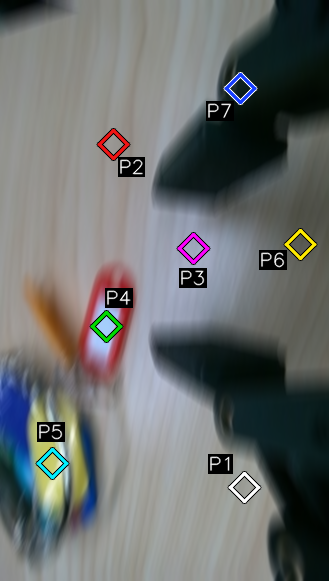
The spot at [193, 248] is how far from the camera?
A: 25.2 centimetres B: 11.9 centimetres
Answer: B: 11.9 centimetres
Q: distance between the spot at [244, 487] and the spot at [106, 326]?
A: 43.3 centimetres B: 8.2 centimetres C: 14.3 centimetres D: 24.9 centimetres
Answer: B: 8.2 centimetres
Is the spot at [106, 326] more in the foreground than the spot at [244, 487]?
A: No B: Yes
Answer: A: No
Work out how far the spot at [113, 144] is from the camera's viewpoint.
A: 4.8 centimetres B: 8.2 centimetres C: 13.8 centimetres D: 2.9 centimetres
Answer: C: 13.8 centimetres
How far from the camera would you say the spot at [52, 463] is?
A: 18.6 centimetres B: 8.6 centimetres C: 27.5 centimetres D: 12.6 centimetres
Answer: D: 12.6 centimetres
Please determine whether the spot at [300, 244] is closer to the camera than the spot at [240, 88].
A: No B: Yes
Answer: A: No
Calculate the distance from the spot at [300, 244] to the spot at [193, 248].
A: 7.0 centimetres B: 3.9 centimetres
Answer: B: 3.9 centimetres
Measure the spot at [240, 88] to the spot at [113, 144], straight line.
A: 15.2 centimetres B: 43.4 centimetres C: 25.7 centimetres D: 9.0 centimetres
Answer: D: 9.0 centimetres
